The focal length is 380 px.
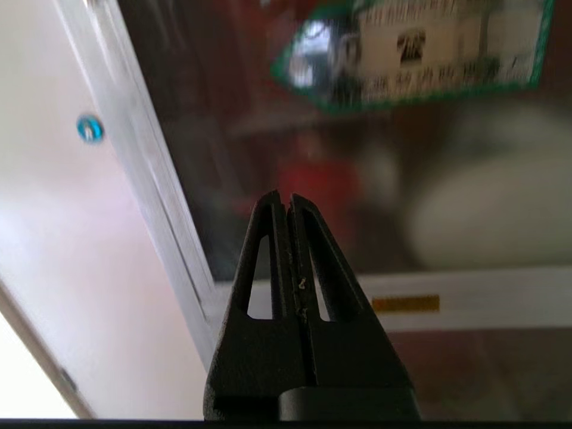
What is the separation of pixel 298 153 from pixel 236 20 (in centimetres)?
16.0

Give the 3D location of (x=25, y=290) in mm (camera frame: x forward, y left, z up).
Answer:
(958, 686, -200)

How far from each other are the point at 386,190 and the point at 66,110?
23.33 inches

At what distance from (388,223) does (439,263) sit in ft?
0.304

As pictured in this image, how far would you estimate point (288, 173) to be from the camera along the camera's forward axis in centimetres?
48.1

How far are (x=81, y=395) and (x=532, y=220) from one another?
51.89 inches

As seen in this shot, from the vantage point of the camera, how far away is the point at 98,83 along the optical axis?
426 millimetres

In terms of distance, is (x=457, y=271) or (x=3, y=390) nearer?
(x=457, y=271)

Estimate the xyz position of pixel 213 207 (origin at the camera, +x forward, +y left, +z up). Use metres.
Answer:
(0.515, 0.098, 0.009)

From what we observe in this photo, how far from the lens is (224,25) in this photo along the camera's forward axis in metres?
0.400

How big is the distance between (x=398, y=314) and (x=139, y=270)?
1.932 feet

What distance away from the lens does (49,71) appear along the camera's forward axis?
0.654 m

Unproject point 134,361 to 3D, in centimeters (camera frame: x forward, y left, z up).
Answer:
(105.8, 42.8, -41.6)

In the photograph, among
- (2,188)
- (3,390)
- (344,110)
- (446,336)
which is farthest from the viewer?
(3,390)

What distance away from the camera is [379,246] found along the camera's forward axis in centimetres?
52.3

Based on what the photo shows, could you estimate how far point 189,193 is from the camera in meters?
0.505

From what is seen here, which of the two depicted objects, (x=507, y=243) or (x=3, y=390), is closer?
(x=507, y=243)

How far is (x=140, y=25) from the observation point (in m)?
0.397

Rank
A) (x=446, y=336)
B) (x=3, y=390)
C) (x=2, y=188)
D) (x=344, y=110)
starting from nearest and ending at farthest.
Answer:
1. (x=344, y=110)
2. (x=446, y=336)
3. (x=2, y=188)
4. (x=3, y=390)

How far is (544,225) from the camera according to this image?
1.564 feet

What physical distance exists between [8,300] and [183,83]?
3.020 ft

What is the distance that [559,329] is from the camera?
21.96 inches

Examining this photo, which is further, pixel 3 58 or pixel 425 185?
pixel 3 58
